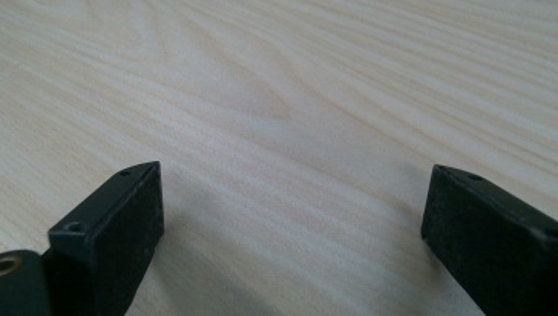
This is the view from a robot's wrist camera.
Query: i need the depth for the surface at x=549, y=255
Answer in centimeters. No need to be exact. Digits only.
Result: 6
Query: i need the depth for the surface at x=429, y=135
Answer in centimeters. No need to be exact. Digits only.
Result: 12
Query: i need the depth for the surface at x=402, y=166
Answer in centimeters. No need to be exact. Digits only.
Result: 12
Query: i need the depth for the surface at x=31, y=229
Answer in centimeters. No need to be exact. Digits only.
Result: 10
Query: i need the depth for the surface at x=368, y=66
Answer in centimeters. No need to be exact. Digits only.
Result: 14
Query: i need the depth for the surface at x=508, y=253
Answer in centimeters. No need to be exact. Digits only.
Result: 7
